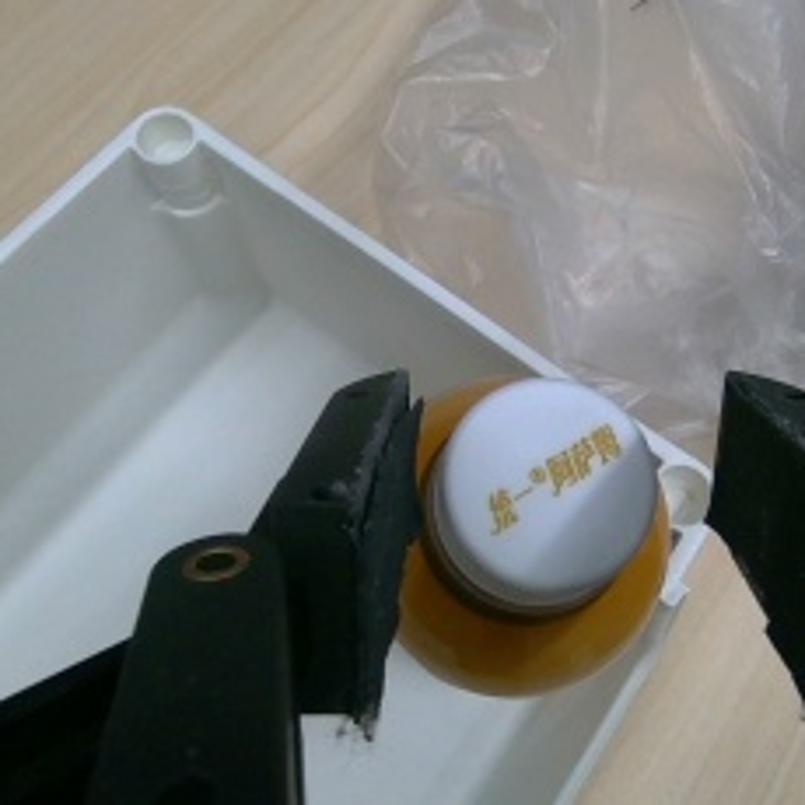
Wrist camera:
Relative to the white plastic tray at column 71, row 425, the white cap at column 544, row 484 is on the right in the image.
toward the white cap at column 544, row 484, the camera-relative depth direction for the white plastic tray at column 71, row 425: closer
